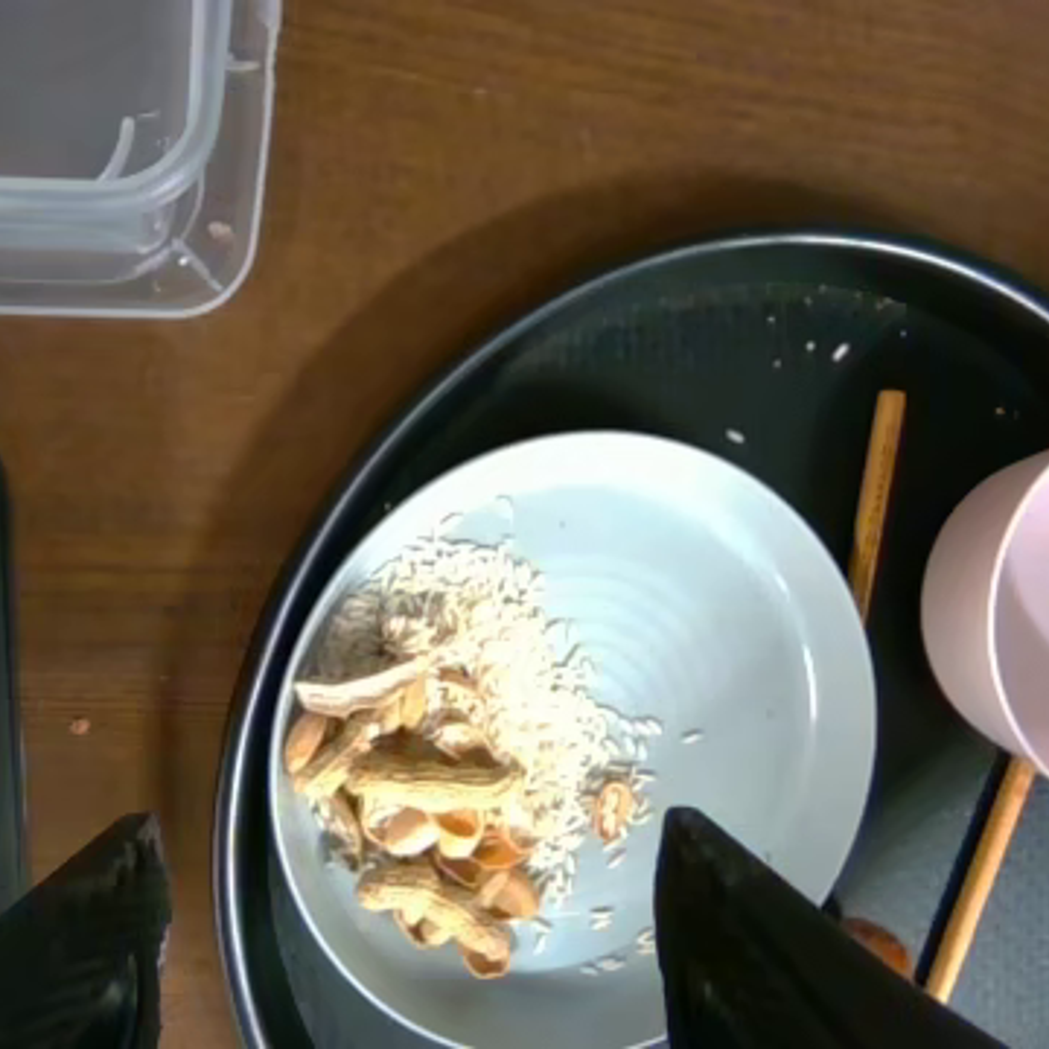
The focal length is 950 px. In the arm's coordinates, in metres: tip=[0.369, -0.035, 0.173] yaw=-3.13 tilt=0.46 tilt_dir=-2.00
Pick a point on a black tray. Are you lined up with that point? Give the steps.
Black tray: at (750, 333)
Spot straight below the gripper: (289, 626)
Offset right in the picture ≈ 0.144 m
Offset up in the picture ≈ 0.086 m
Picture right, in the arm's axes = (cos(yaw), sin(yaw)) = (cos(-3.13), sin(-3.13)) = (-1.000, -0.012)
Picture up, in the arm's axes = (-sin(yaw), cos(yaw)) = (0.012, -1.000)
Move = offset right × picture right + offset up × picture up = 0.144 × (-1.000, -0.012) + 0.086 × (0.012, -1.000) = (-0.143, -0.088) m
Goal = tip + move = (0.369, -0.035) + (-0.143, -0.088) = (0.226, -0.123) m
Length of the move = √((-0.143)² + (-0.088)²) = 0.168 m
Lined up (within 0.02 m)? 0.168 ≥ 0.02, so no
